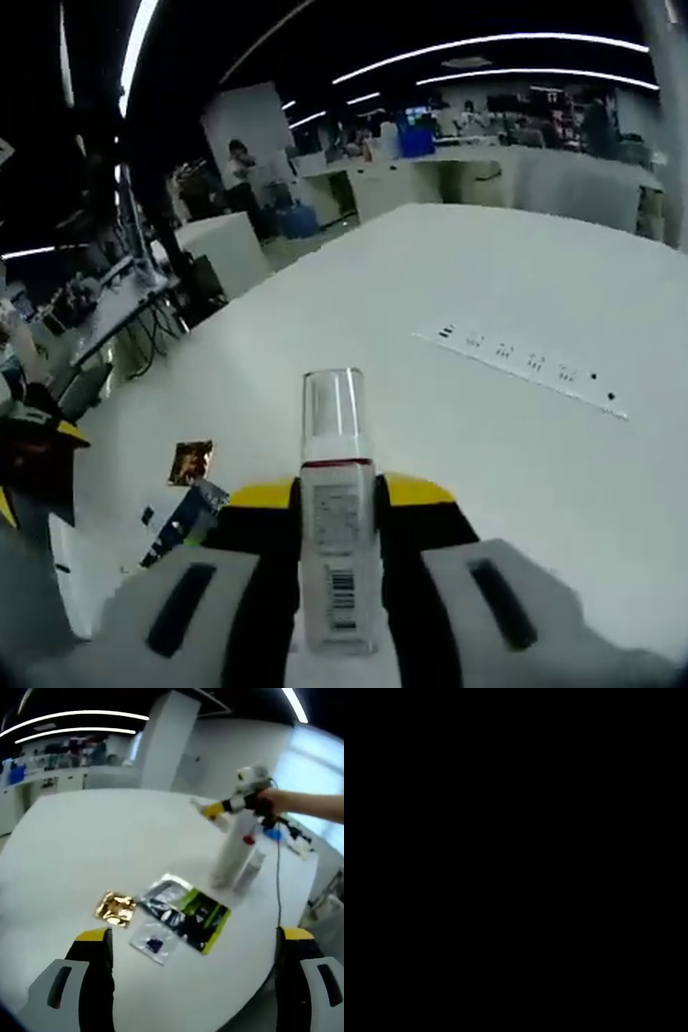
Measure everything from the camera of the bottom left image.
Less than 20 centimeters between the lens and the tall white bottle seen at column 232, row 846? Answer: No
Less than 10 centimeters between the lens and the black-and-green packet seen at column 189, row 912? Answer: No
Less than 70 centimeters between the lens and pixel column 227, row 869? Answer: Yes
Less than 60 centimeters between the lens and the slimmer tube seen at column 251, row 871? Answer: Yes
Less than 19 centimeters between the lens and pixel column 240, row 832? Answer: No
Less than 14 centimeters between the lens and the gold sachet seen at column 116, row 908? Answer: No
